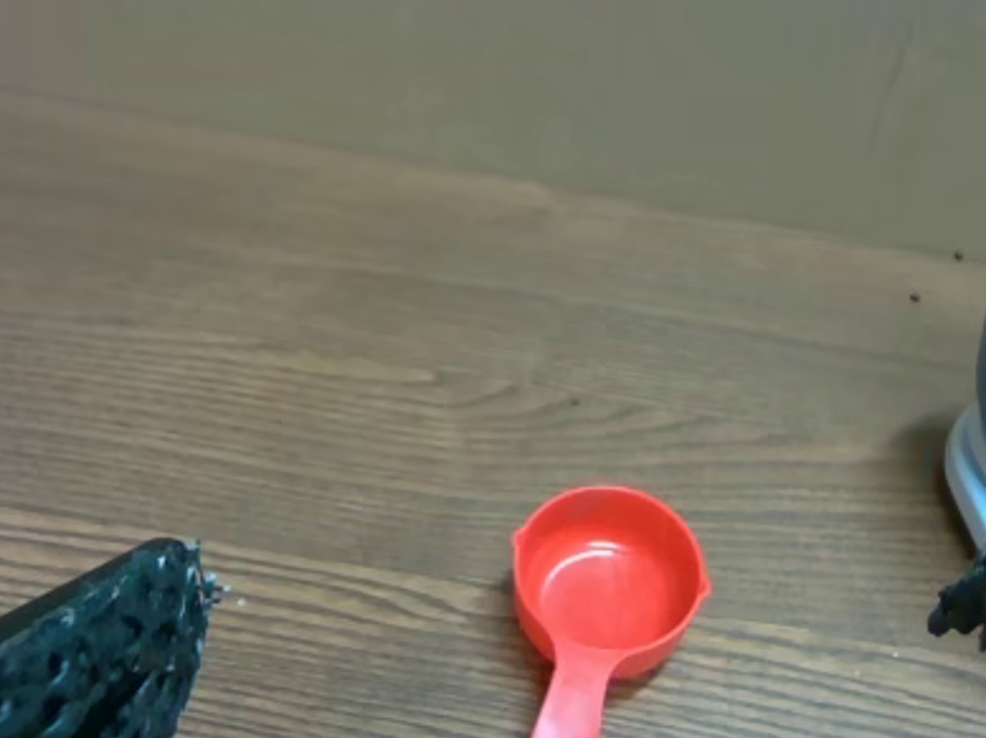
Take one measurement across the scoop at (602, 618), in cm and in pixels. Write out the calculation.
True size ≈ 5.6 cm
Endpoints: (520, 618), (690, 618)
Size in pixels = 690 − 520 = 170 px
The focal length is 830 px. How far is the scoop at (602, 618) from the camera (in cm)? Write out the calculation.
Depth = focal length × true size ÷ size in pixels = 830 × 5.6 ÷ 170 = 27.3 cm
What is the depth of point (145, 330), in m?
0.388
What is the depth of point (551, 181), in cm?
61.2
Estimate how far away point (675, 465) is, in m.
0.368
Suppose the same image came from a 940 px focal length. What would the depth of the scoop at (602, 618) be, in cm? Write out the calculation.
Depth = focal length × true size ÷ size in pixels = 940 × 5.6 ÷ 170 = 31.0 cm
